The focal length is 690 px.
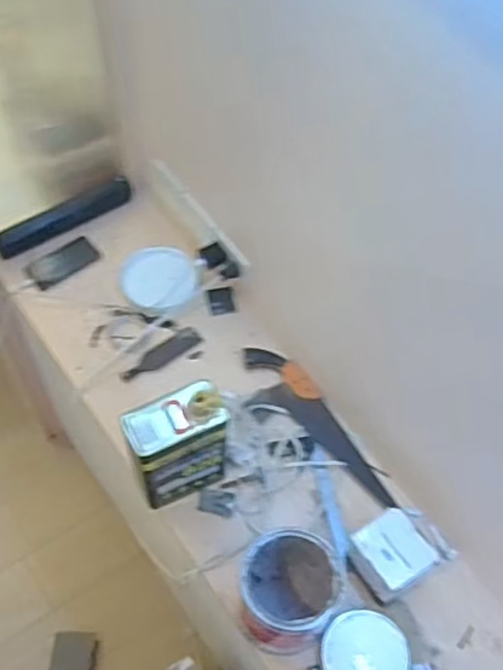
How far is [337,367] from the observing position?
141.5 cm

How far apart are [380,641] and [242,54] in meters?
1.035

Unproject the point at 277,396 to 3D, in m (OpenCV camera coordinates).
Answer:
(0.053, 0.132, 1.437)

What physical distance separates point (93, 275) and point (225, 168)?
1.468ft

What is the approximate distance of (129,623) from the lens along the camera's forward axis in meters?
1.915

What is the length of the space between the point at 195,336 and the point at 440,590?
732 mm

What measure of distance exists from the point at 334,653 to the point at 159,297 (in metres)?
0.882

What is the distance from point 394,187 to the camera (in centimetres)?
115.2

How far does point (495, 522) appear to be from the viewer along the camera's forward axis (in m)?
1.175

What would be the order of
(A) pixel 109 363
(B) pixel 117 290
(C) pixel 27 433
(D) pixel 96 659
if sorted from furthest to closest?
(C) pixel 27 433 > (D) pixel 96 659 > (B) pixel 117 290 > (A) pixel 109 363

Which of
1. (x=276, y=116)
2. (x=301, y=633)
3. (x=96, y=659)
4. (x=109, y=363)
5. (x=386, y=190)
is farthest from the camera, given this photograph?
(x=96, y=659)

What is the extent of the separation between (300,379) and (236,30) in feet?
2.110

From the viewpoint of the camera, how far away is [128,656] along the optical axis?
1.887 meters

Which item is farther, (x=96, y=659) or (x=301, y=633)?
(x=96, y=659)

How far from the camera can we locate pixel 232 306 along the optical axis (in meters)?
1.595

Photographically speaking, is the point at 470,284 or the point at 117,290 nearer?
the point at 470,284

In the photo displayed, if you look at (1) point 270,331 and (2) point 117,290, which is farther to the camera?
(2) point 117,290

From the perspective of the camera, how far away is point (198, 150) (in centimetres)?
145.0

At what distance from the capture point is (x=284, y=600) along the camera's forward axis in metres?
1.186

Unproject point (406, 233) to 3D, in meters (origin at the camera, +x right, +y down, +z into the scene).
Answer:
(0.252, -0.159, 1.168)

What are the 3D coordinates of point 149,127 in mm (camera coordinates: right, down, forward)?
(-215, -424, 1526)

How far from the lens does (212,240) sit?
5.063ft

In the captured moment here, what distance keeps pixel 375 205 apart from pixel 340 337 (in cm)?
28.3
